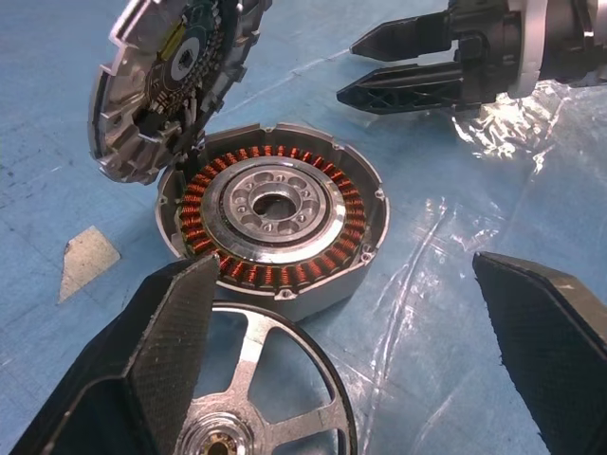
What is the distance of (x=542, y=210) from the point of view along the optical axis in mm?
219

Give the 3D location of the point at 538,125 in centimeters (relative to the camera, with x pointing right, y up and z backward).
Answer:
(17.1, 7.6, -27.1)

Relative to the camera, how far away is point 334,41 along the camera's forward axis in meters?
0.314

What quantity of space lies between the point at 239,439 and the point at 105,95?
9.6 centimetres

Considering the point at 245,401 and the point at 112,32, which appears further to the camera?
the point at 245,401

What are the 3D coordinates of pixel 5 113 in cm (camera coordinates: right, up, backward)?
(-17.0, 6.7, -20.9)

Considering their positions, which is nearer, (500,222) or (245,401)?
(245,401)

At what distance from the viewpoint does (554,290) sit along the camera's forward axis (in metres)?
0.071

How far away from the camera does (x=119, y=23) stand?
0.080 metres

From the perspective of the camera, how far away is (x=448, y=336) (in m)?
0.160

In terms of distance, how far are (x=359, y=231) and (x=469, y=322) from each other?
6.6 centimetres

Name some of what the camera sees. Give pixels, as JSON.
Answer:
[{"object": "spoked rotor", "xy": [257, 398]}]

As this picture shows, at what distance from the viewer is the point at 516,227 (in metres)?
0.207

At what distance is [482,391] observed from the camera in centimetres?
14.7

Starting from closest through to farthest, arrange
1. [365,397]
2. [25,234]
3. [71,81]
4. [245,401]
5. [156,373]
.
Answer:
1. [156,373]
2. [245,401]
3. [365,397]
4. [25,234]
5. [71,81]

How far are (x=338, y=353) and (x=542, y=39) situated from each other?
19.5 centimetres

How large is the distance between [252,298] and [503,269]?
3.04 inches

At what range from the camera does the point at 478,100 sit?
23.1 centimetres
